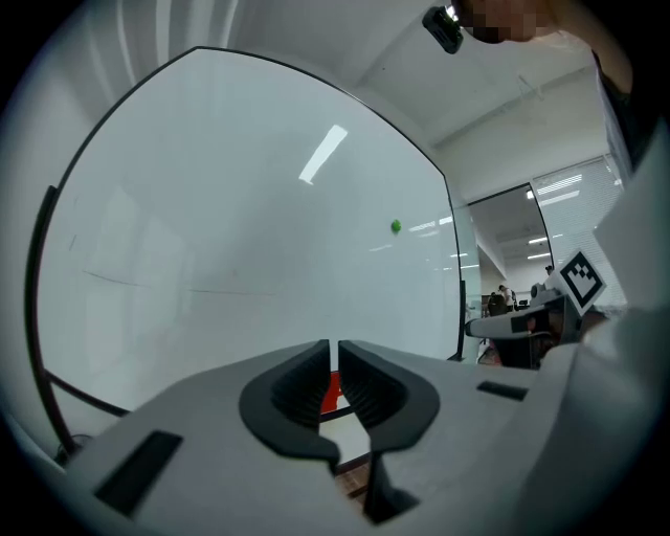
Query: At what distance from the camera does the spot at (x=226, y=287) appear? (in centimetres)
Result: 18.5
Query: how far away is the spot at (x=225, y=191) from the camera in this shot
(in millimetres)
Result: 194
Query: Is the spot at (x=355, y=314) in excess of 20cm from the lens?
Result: Yep.
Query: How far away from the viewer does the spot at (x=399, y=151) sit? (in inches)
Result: 18.3
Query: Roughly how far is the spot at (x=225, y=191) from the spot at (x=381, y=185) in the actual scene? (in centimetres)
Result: 34.5
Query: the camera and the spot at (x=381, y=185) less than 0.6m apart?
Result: Yep.
